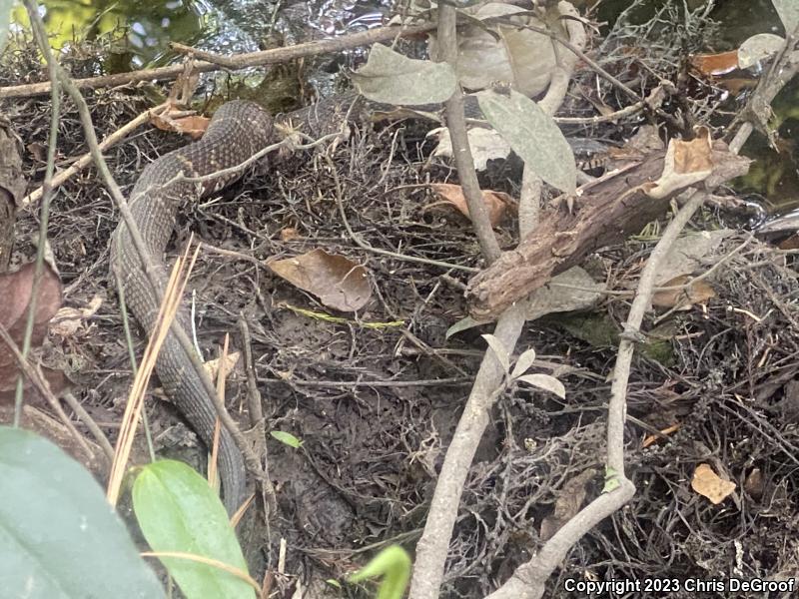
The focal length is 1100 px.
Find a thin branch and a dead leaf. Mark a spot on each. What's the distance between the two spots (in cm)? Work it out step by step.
Thin branch: at (88, 155), depth ≈ 98.3 cm
Dead leaf: at (327, 279), depth ≈ 93.8 cm
Gap in the image plane ≈ 24.3 cm
Depth gap = 98.3 - 93.8 = 4.5 cm
Straight-line distance = √(gap in the image plane² + depth gap²) = √(24.3² + 4.5²) = 24.7 cm
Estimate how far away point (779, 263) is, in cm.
96.0
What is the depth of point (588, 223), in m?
0.79
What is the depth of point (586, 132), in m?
1.12
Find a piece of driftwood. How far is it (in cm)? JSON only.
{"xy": [584, 230], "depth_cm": 78.7}
